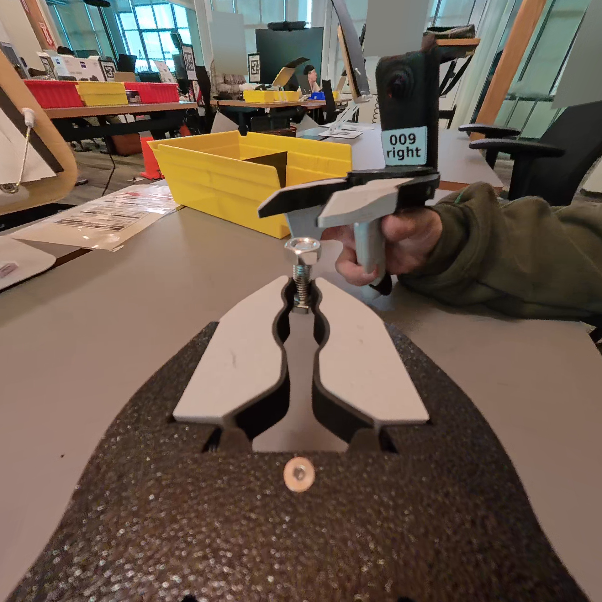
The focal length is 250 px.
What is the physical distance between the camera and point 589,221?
23.4 cm

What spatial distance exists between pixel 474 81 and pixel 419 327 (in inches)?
252.31

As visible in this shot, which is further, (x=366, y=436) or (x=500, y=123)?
(x=500, y=123)

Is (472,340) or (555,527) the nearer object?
(555,527)

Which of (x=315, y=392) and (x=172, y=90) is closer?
(x=315, y=392)

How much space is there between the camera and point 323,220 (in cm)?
13.9

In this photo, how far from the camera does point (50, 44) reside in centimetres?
444.2

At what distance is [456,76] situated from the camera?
221.0cm

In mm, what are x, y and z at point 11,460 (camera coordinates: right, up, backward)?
(-178, -98, -155)

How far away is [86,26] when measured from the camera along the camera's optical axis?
16.272 ft

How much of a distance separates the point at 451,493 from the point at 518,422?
0.189 metres

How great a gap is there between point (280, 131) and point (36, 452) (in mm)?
915

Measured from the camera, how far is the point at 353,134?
1.146 metres

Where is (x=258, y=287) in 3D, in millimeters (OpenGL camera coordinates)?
(-50, 15, -294)

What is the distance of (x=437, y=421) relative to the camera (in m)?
0.062

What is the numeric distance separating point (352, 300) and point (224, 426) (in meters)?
0.068

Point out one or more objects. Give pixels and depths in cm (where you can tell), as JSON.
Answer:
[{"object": "table", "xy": [163, 325], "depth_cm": 24.4}, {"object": "black office chair", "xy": [553, 156]}]

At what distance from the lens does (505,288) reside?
0.237 meters
